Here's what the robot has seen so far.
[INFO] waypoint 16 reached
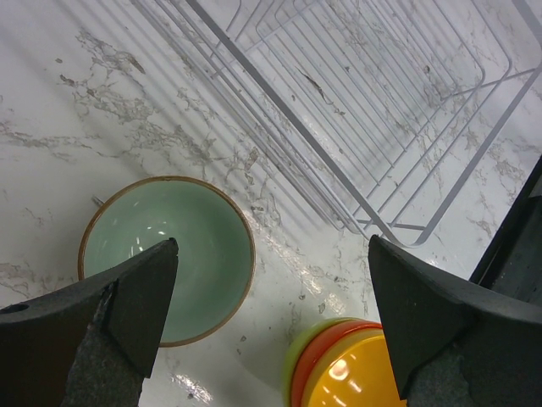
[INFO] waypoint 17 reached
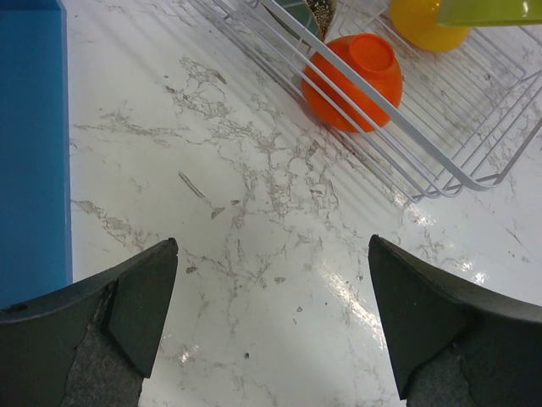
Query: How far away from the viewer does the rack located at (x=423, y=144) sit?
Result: 26.7 centimeters
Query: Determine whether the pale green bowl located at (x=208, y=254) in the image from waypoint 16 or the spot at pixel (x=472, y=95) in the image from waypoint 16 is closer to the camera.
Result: the pale green bowl located at (x=208, y=254) in the image from waypoint 16
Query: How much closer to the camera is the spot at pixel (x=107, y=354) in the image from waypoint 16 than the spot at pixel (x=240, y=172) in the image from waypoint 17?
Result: 26.5 centimeters
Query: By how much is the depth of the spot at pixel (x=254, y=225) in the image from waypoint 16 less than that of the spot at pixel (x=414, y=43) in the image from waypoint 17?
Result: 9.1 centimeters
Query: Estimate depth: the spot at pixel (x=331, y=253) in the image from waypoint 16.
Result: 35.2 centimeters
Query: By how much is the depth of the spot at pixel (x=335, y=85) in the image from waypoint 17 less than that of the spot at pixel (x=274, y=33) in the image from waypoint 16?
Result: 5.3 centimeters
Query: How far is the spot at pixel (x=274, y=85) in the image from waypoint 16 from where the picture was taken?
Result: 35.2 centimeters
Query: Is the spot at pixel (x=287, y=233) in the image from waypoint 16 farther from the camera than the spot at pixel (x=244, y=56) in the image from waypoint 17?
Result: no
